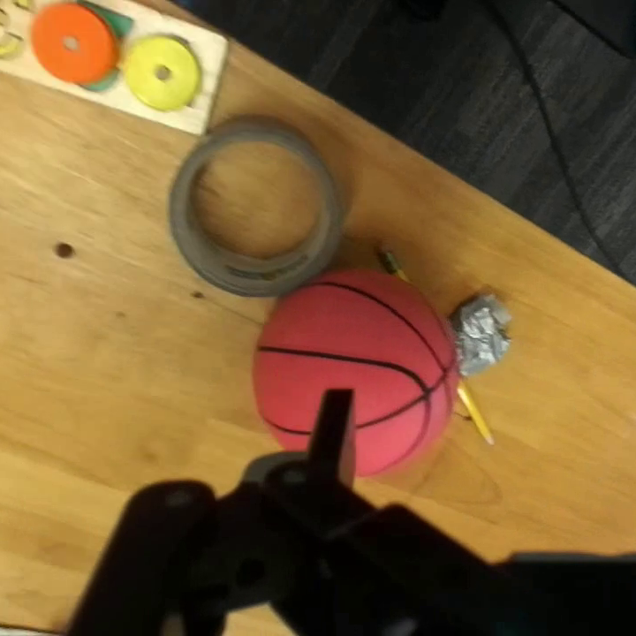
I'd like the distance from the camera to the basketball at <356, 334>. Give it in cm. 33.3 centimeters.
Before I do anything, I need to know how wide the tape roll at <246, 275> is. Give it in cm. 9.0 centimeters.
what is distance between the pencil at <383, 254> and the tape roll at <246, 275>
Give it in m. 0.089 meters.
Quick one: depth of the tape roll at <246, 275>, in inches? 14.6 inches.
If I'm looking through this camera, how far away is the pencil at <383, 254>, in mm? 413 millimeters.
